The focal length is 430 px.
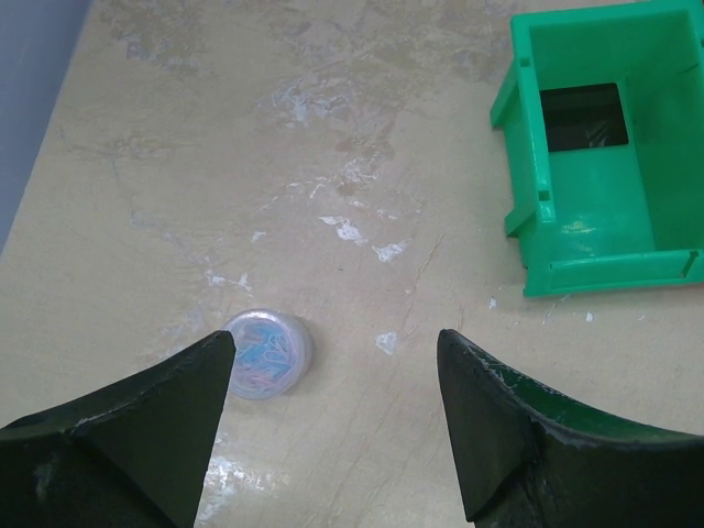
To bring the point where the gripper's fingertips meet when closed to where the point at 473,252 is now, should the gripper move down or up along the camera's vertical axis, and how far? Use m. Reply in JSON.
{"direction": "up", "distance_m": 0.037}

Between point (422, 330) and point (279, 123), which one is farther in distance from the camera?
point (279, 123)

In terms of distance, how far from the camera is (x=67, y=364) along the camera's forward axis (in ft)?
1.125

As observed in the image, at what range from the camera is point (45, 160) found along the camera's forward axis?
1.231ft

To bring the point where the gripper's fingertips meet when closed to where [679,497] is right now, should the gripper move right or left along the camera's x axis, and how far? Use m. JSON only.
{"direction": "right", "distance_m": 0.042}

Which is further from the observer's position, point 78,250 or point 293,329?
point 78,250

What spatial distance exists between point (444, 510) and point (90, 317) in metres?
0.314

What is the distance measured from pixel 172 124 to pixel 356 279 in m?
0.213

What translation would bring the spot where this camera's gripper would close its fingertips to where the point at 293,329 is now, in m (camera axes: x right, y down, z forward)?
(-0.035, 0.016, 0.138)

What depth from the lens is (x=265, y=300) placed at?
338 millimetres

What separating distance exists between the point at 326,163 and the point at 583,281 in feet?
0.697

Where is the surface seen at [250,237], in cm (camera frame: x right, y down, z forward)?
(-8.7, -2.5, 34.7)

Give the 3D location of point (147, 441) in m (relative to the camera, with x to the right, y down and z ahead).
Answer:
(-0.042, 0.035, 0.085)

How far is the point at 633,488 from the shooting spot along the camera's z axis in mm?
51

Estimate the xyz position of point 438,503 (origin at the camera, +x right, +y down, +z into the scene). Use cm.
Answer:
(5.8, 16.8, 30.4)

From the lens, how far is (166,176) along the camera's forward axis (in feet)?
1.190

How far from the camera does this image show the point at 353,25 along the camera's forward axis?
37.2 cm

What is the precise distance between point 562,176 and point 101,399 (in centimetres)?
34.0

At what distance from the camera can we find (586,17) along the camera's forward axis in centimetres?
27.1

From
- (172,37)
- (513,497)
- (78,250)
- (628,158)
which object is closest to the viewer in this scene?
(513,497)

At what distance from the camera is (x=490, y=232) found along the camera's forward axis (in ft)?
1.091

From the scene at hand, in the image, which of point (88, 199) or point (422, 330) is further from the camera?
point (88, 199)

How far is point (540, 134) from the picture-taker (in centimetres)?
25.9

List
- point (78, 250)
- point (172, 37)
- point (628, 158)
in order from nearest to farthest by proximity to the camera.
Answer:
point (628, 158)
point (78, 250)
point (172, 37)

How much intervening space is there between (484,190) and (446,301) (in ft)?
0.308

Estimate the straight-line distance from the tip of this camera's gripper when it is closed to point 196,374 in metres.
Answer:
0.051

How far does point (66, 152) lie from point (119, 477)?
0.396m
